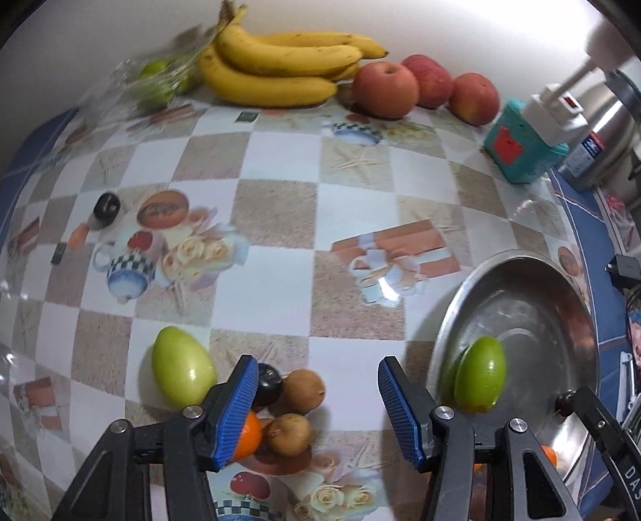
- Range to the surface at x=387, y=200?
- About 21.7 centimeters.
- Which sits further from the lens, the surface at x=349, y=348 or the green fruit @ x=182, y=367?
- The surface at x=349, y=348.
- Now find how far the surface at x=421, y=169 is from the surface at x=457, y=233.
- About 7.3 centimeters.
